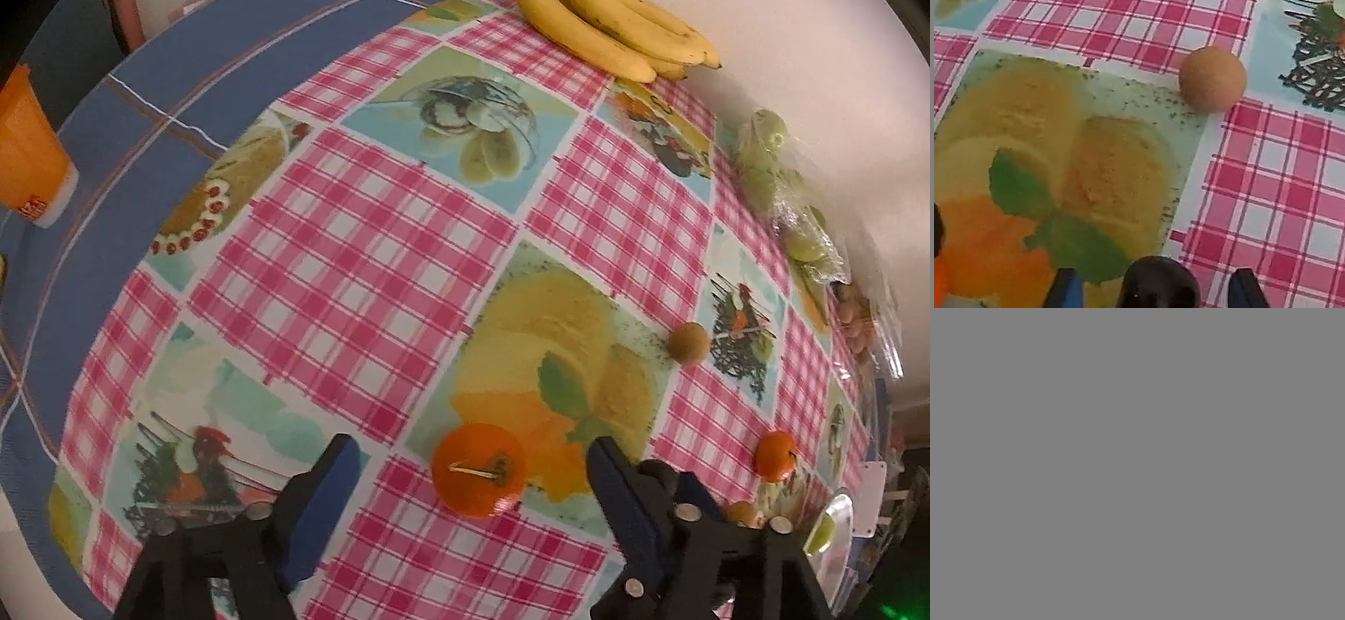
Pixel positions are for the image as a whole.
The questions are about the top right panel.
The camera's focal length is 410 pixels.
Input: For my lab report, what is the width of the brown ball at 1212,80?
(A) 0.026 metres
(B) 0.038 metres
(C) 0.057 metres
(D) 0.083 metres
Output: (A) 0.026 metres
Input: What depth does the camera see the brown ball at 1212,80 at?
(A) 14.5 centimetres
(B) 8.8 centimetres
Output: (A) 14.5 centimetres
